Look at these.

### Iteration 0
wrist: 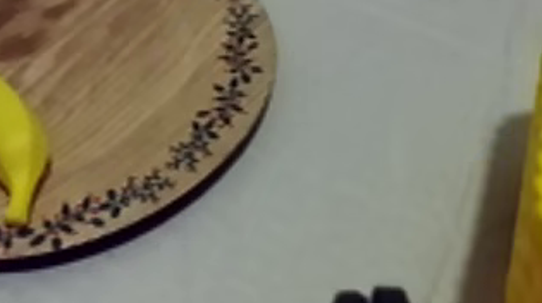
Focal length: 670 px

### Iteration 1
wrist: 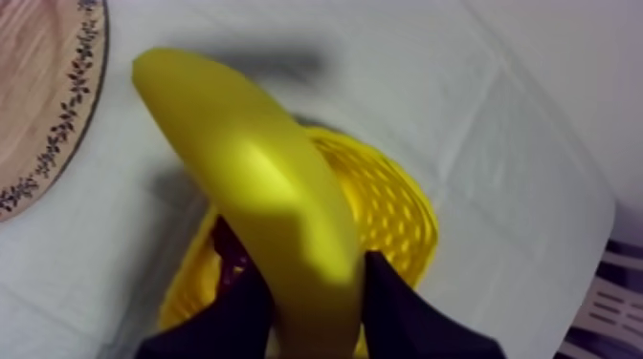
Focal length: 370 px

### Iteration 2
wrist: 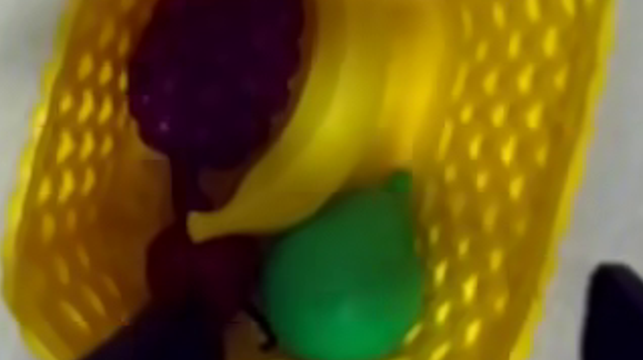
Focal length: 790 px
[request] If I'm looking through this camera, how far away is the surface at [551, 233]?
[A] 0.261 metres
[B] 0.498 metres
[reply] [A] 0.261 metres
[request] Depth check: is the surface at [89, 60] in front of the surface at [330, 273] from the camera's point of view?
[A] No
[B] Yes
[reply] [B] Yes
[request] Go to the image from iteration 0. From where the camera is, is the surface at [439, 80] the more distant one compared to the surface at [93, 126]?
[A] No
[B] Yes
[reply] [B] Yes
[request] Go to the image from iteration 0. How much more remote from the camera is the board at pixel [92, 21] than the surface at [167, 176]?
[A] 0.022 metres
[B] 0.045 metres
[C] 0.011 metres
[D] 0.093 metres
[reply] [D] 0.093 metres
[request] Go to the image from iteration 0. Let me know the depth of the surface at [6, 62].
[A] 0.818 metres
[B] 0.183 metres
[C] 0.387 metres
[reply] [C] 0.387 metres
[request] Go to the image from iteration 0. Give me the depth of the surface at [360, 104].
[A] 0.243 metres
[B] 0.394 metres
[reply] [B] 0.394 metres
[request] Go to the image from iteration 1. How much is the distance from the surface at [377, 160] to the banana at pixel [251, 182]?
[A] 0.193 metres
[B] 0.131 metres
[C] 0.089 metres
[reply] [A] 0.193 metres
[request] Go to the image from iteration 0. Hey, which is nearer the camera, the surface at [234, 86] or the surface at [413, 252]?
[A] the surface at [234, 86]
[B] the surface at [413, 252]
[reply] [B] the surface at [413, 252]
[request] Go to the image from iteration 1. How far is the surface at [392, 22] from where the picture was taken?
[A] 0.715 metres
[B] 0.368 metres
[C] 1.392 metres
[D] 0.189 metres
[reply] [B] 0.368 metres
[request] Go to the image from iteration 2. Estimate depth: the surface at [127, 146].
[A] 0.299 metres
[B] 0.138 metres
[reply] [A] 0.299 metres
